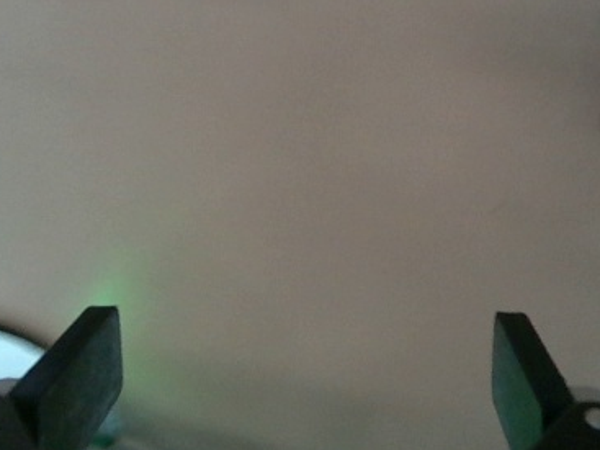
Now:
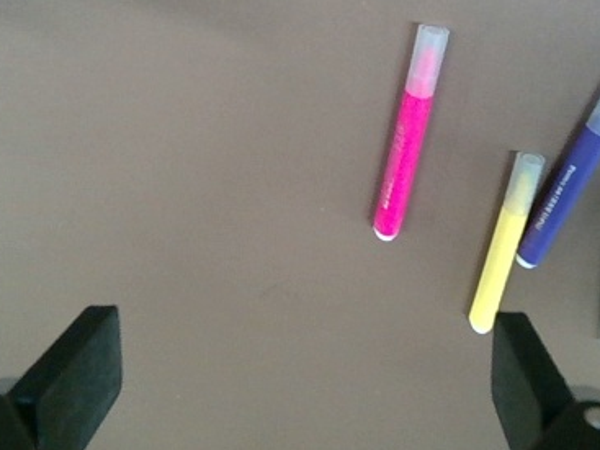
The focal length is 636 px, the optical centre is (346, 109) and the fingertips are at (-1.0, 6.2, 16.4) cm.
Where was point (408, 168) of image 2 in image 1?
out of view
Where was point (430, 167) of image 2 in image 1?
out of view
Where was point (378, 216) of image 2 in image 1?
out of view
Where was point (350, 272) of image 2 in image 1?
[583, 184]
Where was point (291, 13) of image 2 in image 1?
out of view
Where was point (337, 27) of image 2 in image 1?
out of view
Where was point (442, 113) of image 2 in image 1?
out of view
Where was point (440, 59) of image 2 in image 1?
out of view
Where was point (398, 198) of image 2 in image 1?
out of view
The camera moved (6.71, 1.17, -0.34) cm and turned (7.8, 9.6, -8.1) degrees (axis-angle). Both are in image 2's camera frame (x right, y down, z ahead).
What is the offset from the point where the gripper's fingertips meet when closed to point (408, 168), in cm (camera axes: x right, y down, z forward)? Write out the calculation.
Match in image 1: out of view, so can't triangulate
Estimated depth ≈ 34.8 cm
Right of the camera = (x − centre x) × depth ÷ focal length = (408 − 346) × 34.8 ÷ 636 = 3.4 cm
Down from the camera = (y − centre y) × depth ÷ focal length = (168 − 109) × 34.8 ÷ 636 = 3.2 cm
From the fingertips = (right, down, depth) − fingertips = (3.4, 3.2, 34.8) − (-1.0, 6.2, 16.4) = (4.4, -3.0, 18.4) cm
Between the fingers? no
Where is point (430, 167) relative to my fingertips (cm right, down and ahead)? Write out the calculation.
Match in image 1: out of view, so can't triangulate
Estimated depth ≈ 36.0 cm
Right of the camera = (x − centre x) × depth ÷ focal length = (430 − 346) × 36.0 ÷ 636 = 4.8 cm
Down from the camera = (y − centre y) × depth ÷ focal length = (167 − 109) × 36.0 ÷ 636 = 3.3 cm
From the fingertips = (right, down, depth) − fingertips = (4.8, 3.3, 36.0) − (-1.0, 6.2, 16.4) = (5.8, -2.9, 19.6) cm
Between the fingers? no
